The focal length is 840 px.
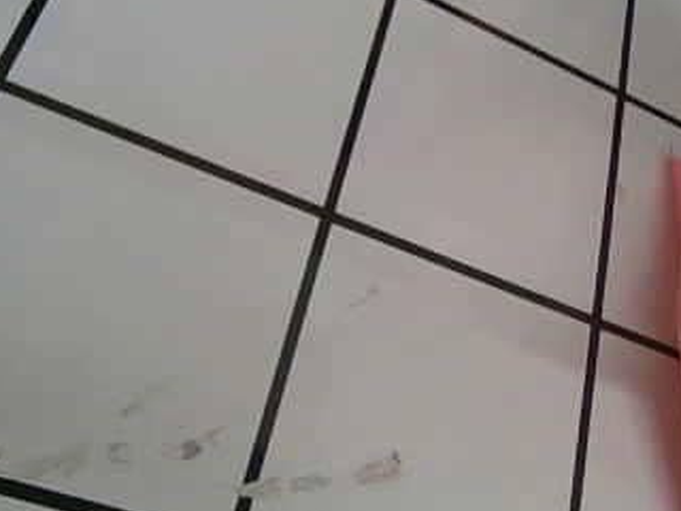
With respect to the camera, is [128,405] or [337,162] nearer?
[128,405]

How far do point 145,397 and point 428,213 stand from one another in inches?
4.17

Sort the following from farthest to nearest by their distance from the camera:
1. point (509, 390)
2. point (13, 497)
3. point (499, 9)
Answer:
point (499, 9)
point (509, 390)
point (13, 497)

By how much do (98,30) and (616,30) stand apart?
20.3 cm

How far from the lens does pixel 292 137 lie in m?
0.267

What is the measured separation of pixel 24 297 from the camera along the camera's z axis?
0.732ft

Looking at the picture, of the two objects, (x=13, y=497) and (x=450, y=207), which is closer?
(x=13, y=497)

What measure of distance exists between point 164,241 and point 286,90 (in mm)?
66

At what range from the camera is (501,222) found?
0.282 metres

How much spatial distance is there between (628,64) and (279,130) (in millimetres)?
156

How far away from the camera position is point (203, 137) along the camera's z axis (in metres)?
0.256

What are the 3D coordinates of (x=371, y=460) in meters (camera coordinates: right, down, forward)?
(0.009, 0.058, 0.237)

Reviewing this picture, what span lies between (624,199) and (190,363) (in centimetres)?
17.1

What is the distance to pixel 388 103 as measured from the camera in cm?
28.4

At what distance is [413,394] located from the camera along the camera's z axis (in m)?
0.249

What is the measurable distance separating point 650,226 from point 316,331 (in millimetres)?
140

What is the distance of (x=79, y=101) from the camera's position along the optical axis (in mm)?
247

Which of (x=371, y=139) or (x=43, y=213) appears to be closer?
(x=43, y=213)

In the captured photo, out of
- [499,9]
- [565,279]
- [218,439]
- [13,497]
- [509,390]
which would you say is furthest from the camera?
[499,9]

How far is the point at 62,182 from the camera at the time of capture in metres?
0.237

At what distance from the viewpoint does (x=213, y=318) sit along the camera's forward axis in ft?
0.779

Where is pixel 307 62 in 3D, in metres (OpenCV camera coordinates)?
(-0.010, -0.063, 0.279)

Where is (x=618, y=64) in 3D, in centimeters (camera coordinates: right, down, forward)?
(11.2, -7.7, 33.1)
